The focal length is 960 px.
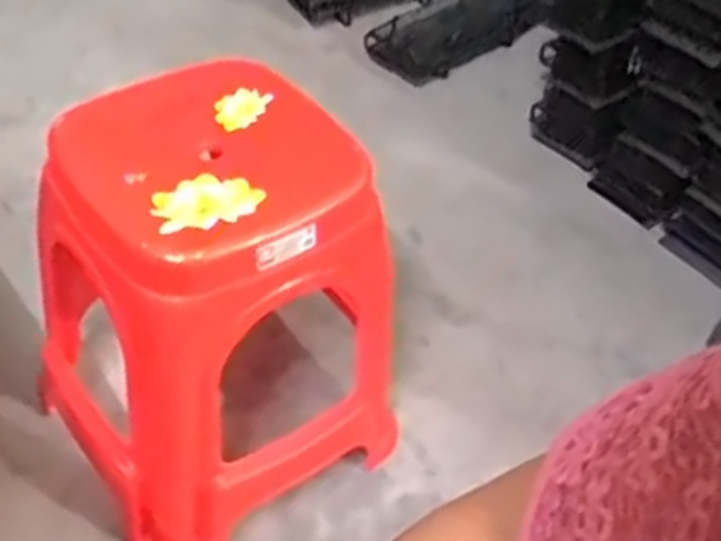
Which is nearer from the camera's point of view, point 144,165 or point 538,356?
point 144,165

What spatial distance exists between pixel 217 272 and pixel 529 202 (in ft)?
3.302

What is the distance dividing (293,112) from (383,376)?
352 mm

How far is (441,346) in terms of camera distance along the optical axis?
4.998ft

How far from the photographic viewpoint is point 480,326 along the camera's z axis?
150.0 cm

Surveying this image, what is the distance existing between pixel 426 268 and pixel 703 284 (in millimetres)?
500

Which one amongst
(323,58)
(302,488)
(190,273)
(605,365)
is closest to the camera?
(190,273)

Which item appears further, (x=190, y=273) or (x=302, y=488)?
(x=302, y=488)

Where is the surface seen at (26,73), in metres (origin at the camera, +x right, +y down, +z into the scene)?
(-0.708, -0.417, 2.012)

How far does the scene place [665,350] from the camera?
1.577 meters

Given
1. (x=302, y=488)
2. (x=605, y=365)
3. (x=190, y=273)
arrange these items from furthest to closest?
(x=605, y=365), (x=302, y=488), (x=190, y=273)

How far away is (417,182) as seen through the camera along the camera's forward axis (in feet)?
5.548

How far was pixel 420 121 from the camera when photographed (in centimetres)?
200.7

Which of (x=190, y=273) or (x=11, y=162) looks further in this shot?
(x=11, y=162)

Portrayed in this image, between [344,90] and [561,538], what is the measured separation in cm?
182.7

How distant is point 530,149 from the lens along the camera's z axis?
6.198 feet

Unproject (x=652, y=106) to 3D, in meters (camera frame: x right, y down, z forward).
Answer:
(0.494, -0.277, 1.624)

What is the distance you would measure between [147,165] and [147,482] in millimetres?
370

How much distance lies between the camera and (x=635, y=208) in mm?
1715

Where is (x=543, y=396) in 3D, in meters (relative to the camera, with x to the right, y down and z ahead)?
(0.271, 0.187, 1.432)

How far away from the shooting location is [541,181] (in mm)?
1878

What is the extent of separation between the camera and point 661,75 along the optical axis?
157.5 cm

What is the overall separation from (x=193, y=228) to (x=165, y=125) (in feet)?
0.619
